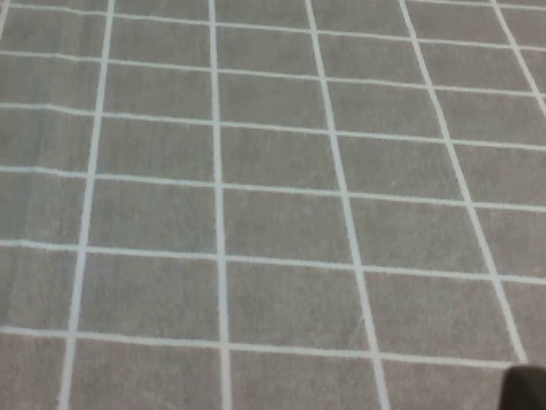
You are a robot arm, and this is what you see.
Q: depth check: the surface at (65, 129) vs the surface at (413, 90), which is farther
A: the surface at (413, 90)
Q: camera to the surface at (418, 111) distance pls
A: 43.0 cm
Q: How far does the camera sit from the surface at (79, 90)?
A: 40.1 cm
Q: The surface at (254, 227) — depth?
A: 35.7 cm
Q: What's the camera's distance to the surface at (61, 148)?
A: 37.1 cm
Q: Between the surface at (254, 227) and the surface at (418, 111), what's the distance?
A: 11.2 cm
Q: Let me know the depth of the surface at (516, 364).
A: 33.1 cm
